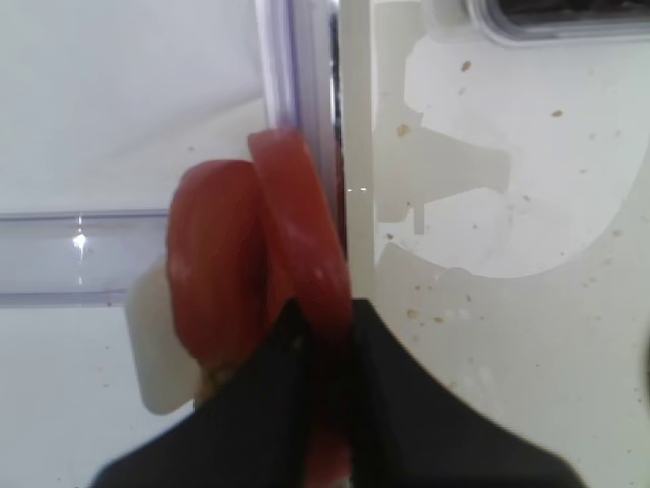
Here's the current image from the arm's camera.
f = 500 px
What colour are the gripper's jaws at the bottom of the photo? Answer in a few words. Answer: Black or very dark
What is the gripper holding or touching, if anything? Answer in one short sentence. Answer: It is touching red pieces that look like tomato slices.
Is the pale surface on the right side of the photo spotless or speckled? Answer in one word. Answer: Speckled
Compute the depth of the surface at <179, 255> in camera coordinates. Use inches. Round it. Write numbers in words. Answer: four inches
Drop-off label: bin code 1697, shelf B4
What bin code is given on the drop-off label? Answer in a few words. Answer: Bin code 1697
